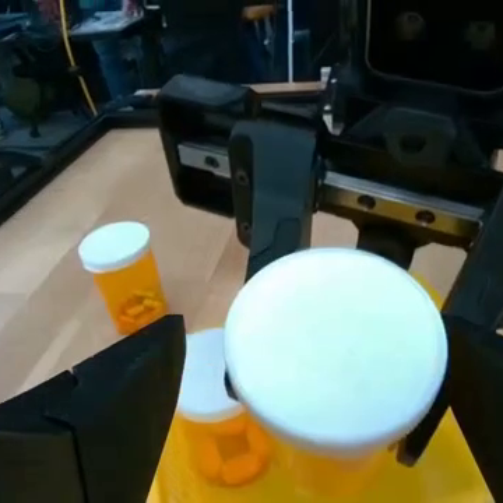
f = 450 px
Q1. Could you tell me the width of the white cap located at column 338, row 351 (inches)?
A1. Close to 1.6in.

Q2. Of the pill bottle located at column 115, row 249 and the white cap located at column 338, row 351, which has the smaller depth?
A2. The white cap is in front.

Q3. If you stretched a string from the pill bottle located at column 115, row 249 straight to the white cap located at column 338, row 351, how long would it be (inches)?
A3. About 8.4in.

